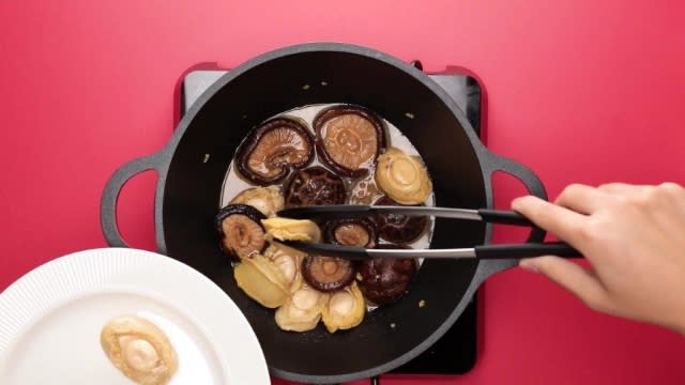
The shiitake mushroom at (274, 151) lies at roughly 0.961 meters from the camera.
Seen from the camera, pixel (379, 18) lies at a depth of 0.985 meters.
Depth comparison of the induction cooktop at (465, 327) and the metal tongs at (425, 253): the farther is the induction cooktop.
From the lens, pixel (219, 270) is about 0.946 meters away.
